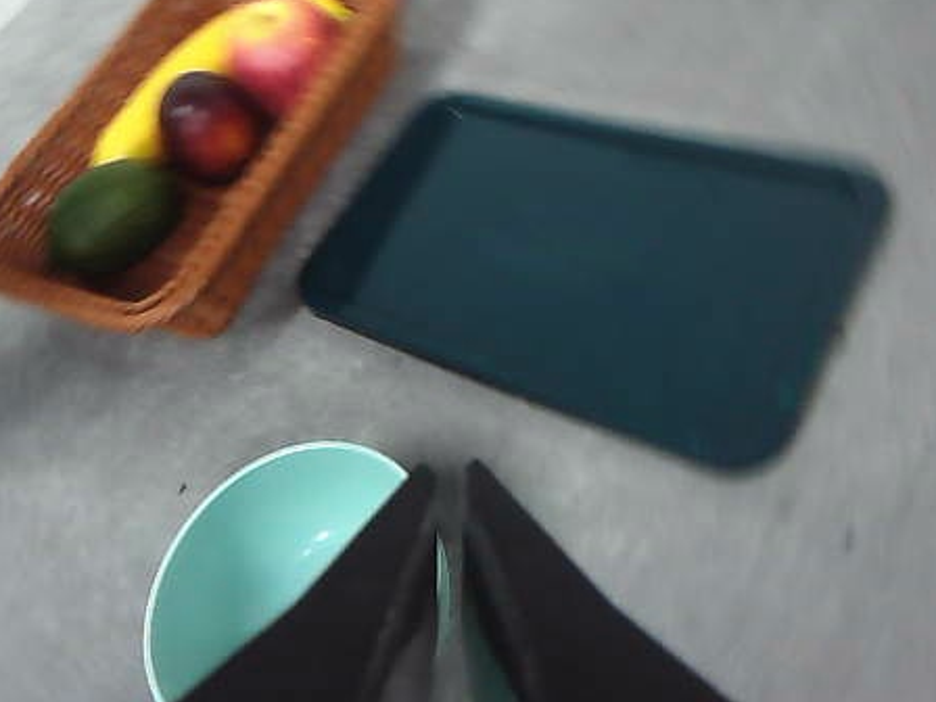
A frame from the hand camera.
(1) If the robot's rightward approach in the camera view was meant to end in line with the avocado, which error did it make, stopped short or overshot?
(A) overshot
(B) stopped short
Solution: A
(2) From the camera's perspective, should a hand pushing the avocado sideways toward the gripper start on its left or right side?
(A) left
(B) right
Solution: A
